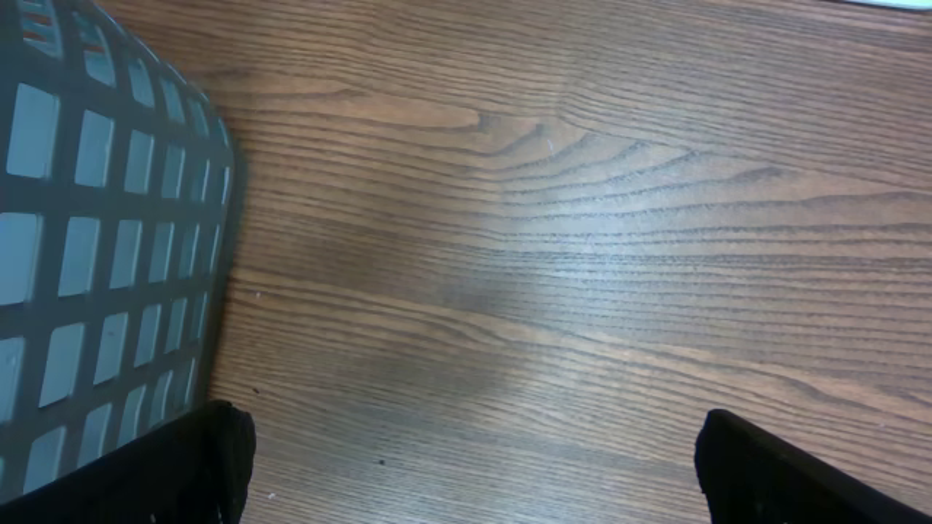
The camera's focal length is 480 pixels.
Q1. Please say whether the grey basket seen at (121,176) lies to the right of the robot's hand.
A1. No

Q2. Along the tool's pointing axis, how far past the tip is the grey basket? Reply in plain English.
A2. Something like 0.092 meters.

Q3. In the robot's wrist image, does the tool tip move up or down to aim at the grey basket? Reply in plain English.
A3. Move the hand up.

